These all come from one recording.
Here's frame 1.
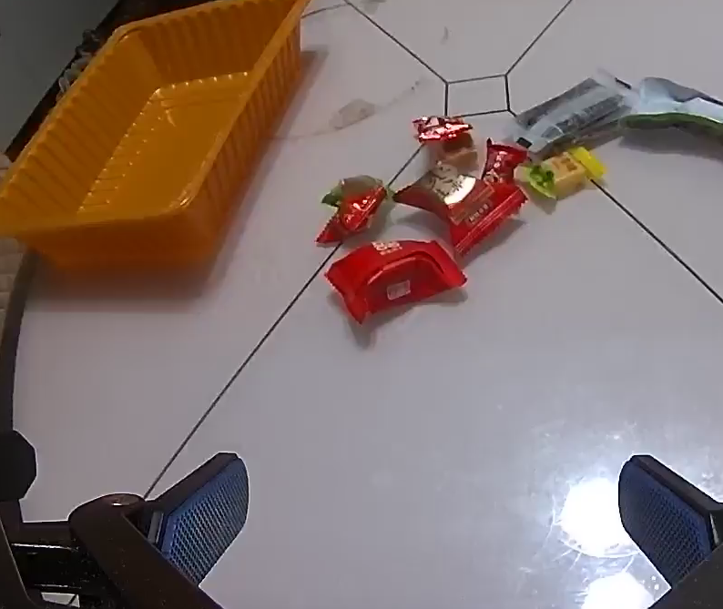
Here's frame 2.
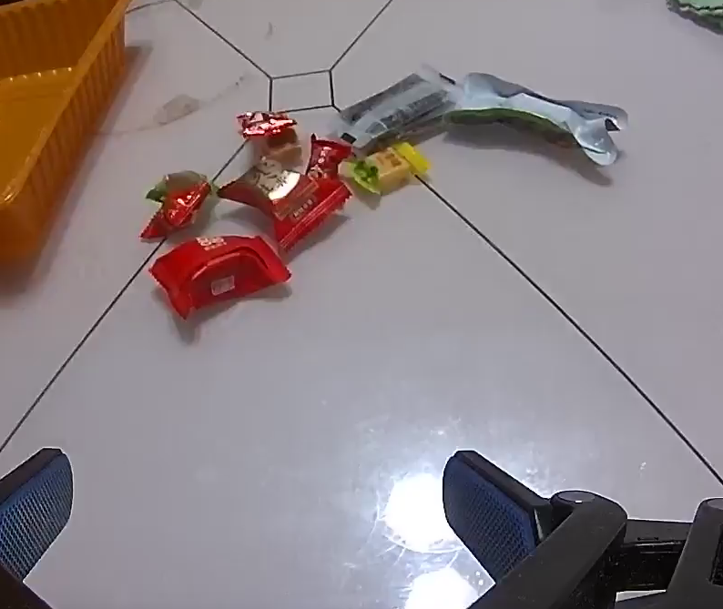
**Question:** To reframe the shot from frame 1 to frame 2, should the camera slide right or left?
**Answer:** right

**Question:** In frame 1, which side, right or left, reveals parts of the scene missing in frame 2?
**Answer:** left

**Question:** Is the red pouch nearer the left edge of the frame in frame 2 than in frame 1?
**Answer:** yes

